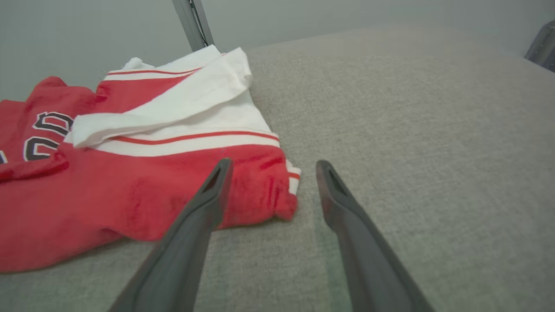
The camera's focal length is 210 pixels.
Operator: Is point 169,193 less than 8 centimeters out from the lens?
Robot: No
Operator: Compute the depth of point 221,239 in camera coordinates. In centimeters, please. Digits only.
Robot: 10.8
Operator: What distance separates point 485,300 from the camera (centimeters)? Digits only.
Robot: 8.1
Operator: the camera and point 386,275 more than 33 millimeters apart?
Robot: Yes
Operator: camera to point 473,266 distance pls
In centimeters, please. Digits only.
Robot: 8.9
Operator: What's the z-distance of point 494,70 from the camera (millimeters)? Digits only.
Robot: 186
